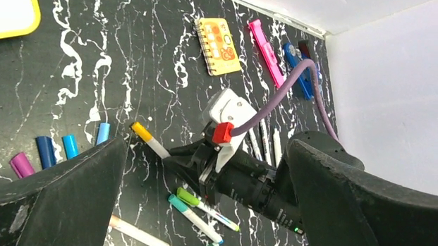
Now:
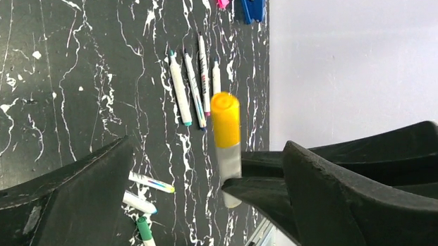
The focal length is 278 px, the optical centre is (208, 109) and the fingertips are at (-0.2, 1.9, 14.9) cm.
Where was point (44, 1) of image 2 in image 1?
[156, 90]
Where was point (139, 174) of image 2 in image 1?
[209, 206]
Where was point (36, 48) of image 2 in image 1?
[150, 115]
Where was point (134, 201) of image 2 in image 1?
[204, 228]
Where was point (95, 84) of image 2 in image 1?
[181, 138]
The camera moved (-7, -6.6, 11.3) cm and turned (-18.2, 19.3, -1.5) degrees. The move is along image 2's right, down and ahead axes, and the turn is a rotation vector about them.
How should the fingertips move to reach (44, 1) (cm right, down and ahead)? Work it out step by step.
Match in image 1: (156, 90)
Lens distortion: small, but the shift is too small to rely on once the turn is undone
Depth by eye ≈ 22.8 cm
Right of the camera ≈ -13.7 cm
Down from the camera ≈ -9.1 cm
From the fingertips = (right, down, depth) - fingertips = (-13.7, -9.1, 22.8) - (-0.2, 1.9, 14.9) = (-13.5, -11.0, 7.9) cm
Would the fingertips close on that exact spot? no
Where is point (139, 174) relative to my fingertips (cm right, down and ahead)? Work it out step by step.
Match in image 1: (209, 206)
Lens distortion: small
Corrected for the turn = (209, 206) rotated by (18.2, -19.3, 1.5) degrees = (112, 115)
Shift in y = 115 - 174 = -59 px
Pixels from centre = 115 - 109 = 6 px
Depth = (focal length × move down - pixels from centre × move ahead) / shift = (278 × (-6.6) - 6 × 11.3) / (-59) = (-1834.8 - 67.8) / (-59) = -1902.6 / (-59) = 32.2 cm
Right of the camera = (x - centre x) × depth / focal length = (139 - 208) × 32.2 / 278 = -8.0 cm
Down from the camera = (y - centre y) × depth / focal length = (174 - 109) × 32.2 / 278 = 7.5 cm
From the fingertips = (right, down, depth) - fingertips = (-8.0, 7.5, 32.2) - (-0.2, 1.9, 14.9) = (-7.8, 5.6, 17.3) cm
Would the fingertips close on that exact spot? no
